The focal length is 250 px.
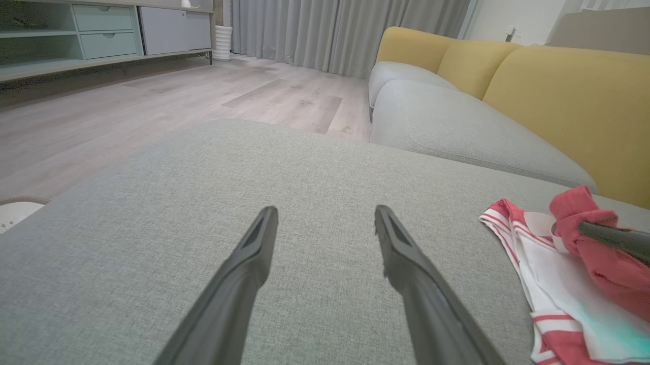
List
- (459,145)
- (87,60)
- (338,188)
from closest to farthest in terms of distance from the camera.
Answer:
(338,188) → (459,145) → (87,60)

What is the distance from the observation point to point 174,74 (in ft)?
6.74

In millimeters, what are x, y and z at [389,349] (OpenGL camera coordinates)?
(44, -107, -167)

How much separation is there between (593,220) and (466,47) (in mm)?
2179

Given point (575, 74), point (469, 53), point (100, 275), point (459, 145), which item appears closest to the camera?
point (100, 275)

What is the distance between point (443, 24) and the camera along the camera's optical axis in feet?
9.66

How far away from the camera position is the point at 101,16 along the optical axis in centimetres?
138.8

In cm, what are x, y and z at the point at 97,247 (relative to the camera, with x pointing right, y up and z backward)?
(-18.6, -4.5, -19.6)

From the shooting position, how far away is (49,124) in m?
1.06

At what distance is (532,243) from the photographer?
0.24 metres

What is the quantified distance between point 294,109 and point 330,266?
171.0cm

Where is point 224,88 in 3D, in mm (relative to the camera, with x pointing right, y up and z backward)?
(-787, 823, -1931)

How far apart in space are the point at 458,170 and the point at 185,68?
8.724 feet

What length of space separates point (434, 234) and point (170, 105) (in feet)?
5.52

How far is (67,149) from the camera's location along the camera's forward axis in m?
0.93

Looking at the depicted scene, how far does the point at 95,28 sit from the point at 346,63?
269.2cm

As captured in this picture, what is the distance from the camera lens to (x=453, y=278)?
8.48 inches

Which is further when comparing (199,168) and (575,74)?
(575,74)

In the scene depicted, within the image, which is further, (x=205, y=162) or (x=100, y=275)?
(x=205, y=162)

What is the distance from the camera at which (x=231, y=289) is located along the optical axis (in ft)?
0.22

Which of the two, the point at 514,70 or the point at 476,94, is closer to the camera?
the point at 514,70

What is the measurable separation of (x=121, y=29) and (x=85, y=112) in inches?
28.75

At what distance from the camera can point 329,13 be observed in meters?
3.09
